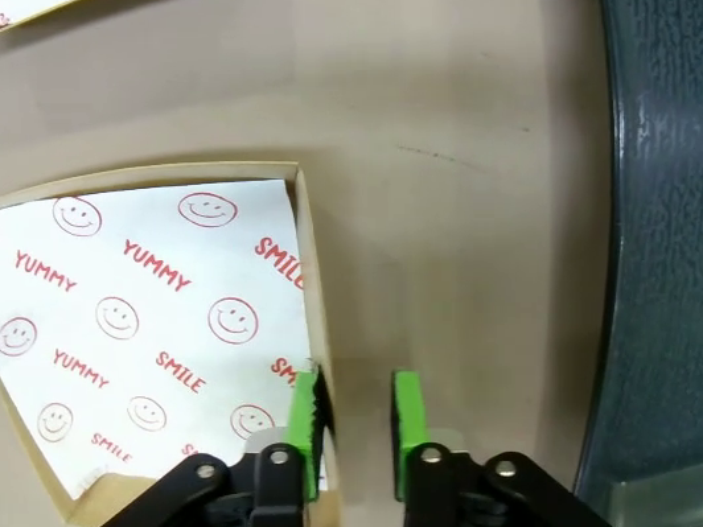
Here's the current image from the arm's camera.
Which is the far one, the empty box near <304, 208> or pixel <149, 472>?
Pixel <149, 472>.
What distance is pixel <619, 420> from the camera at (mm)?
161 millimeters.
For this image, determine the depth of pixel <682, 517>. Measure in mm.
155 millimeters.
Camera distance of pixel <278, 283> (mm)?
157 millimeters.
What is the depth value of pixel <118, 279> (mm)?
153 millimeters.
checking depth order, pixel <132, 507> or pixel <493, 271> nearer the camera?
Pixel <132, 507>.
